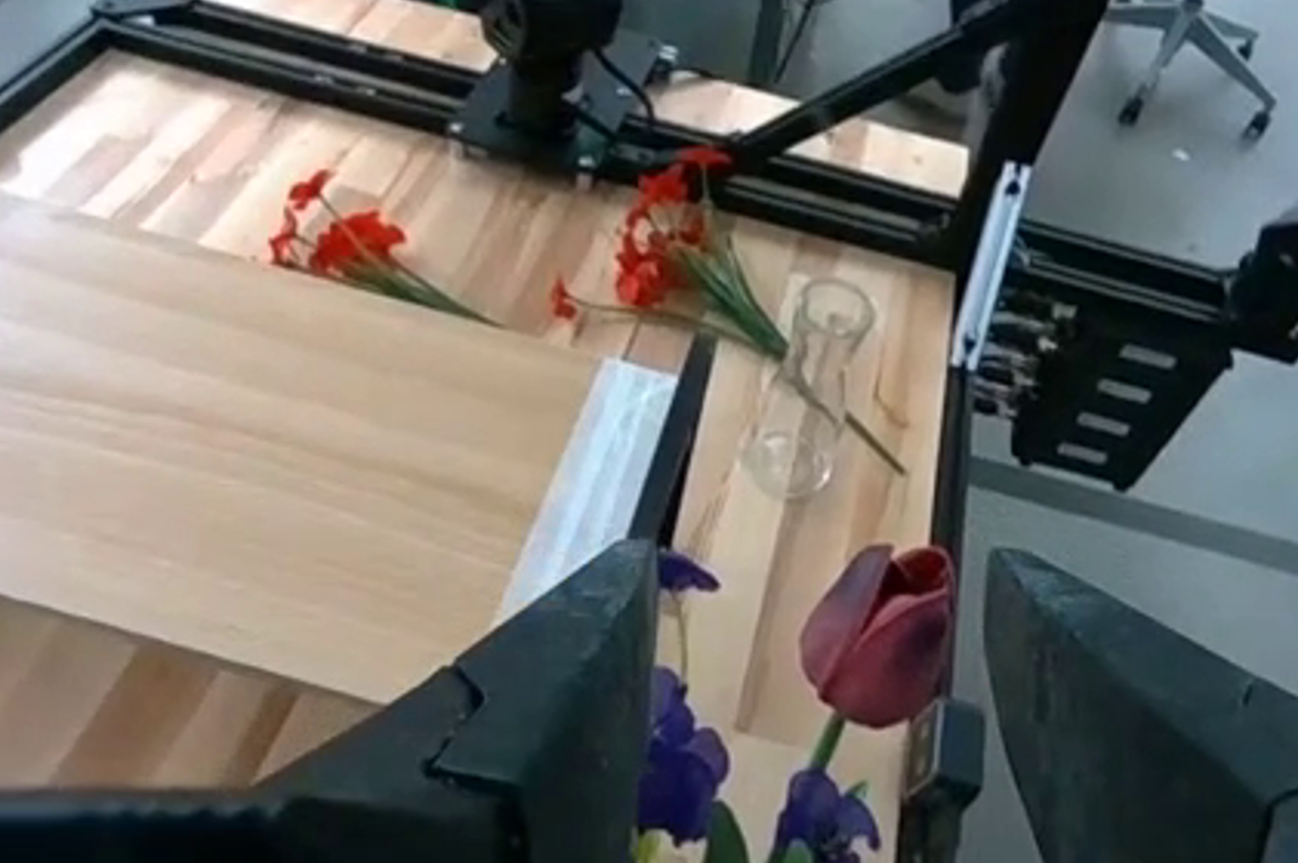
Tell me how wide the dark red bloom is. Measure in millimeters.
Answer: 37
